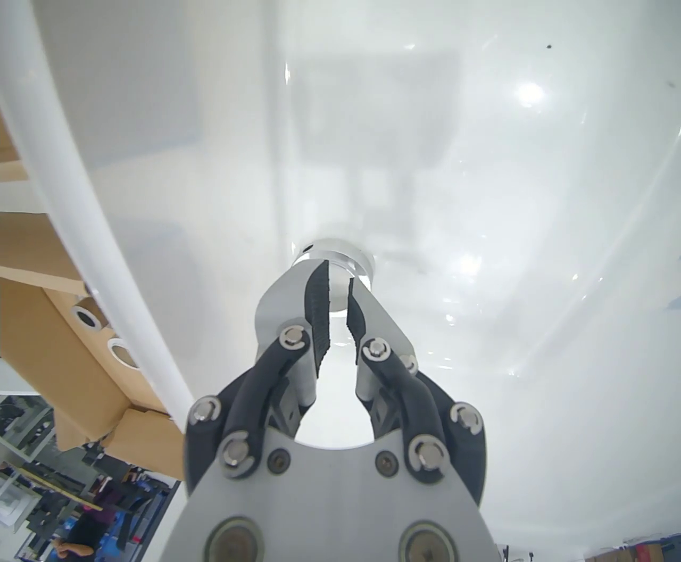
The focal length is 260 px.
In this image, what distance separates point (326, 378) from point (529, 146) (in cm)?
20.8

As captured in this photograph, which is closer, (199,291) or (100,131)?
(100,131)

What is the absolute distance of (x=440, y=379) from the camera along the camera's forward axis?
0.199 m

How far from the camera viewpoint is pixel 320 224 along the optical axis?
0.466 feet

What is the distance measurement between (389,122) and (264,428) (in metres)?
0.123

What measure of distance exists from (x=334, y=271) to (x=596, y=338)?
0.172m

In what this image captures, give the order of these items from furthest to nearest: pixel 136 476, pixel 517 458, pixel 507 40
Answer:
pixel 136 476, pixel 517 458, pixel 507 40

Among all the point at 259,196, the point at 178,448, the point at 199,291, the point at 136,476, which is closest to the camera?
the point at 259,196

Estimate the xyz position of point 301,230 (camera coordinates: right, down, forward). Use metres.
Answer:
(-0.018, -0.031, 0.147)

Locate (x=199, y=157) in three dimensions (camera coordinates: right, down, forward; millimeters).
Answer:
(-71, -69, 133)

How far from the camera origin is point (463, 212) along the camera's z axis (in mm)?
124

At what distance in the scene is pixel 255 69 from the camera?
0.107 meters

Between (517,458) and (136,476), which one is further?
(136,476)

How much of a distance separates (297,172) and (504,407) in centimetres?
24.0

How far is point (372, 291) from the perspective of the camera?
0.162 m

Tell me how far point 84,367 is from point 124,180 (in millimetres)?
287

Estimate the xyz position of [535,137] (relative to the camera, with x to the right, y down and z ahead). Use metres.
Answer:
(0.085, -0.062, 0.100)

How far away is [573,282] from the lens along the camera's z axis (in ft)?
0.437

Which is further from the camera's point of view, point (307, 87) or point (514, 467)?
point (514, 467)

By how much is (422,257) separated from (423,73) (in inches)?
3.30

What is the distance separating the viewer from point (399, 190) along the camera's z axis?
124 mm

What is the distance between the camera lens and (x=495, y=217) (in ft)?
0.402

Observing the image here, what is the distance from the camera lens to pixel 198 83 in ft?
0.372
